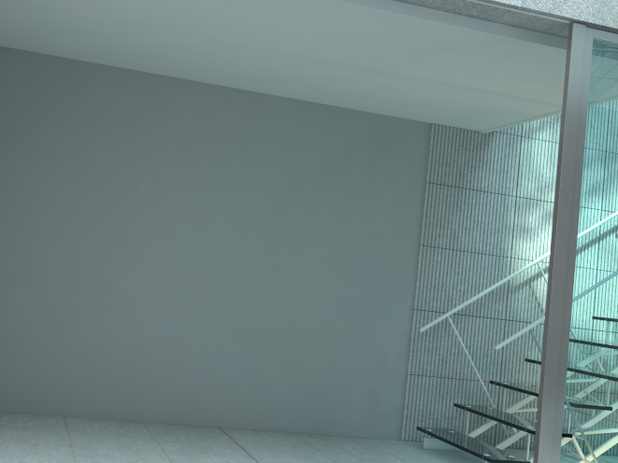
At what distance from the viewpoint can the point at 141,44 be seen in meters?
4.16

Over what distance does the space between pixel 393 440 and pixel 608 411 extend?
6.67 feet

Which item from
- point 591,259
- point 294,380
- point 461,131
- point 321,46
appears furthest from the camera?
point 461,131

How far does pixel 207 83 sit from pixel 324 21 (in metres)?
1.53

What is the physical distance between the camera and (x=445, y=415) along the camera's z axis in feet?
17.5

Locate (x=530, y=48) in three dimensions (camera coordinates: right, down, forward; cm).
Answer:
(95, -79, 361)

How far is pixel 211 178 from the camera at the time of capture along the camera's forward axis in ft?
16.0

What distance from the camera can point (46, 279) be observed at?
14.9 ft

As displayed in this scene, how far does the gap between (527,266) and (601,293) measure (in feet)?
6.81

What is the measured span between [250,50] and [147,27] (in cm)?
53

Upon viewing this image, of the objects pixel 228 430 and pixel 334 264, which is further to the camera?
pixel 334 264

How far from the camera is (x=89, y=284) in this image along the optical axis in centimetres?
463

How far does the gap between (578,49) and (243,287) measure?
7.84ft

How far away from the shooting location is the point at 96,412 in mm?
4626

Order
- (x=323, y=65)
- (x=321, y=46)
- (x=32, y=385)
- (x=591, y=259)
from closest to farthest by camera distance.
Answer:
(x=591, y=259) → (x=321, y=46) → (x=323, y=65) → (x=32, y=385)

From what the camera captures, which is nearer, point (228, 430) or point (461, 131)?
point (228, 430)

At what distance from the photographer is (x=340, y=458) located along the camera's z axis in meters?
4.42

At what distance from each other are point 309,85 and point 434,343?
183 cm

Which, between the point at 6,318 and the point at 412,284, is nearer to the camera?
the point at 6,318

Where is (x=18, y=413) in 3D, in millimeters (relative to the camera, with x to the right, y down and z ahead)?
(-1582, 995, 4460)

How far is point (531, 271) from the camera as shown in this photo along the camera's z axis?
556 centimetres

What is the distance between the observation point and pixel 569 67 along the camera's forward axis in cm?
334

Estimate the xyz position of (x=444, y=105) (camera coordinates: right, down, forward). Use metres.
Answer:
(0.78, -0.73, 4.84)
